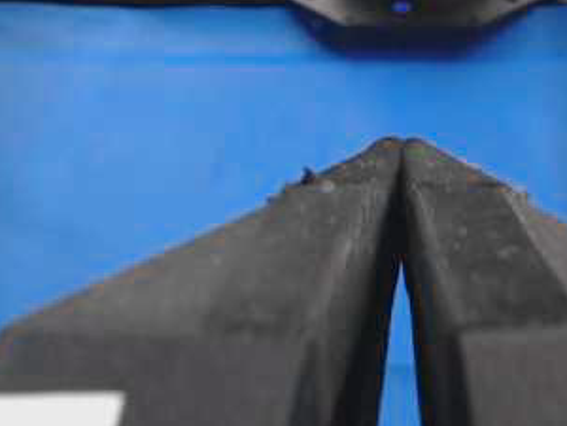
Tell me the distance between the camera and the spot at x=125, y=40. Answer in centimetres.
75.2
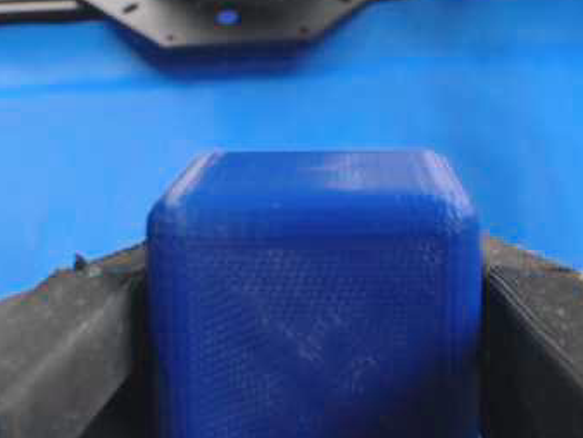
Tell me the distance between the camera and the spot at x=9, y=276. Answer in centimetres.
53.8
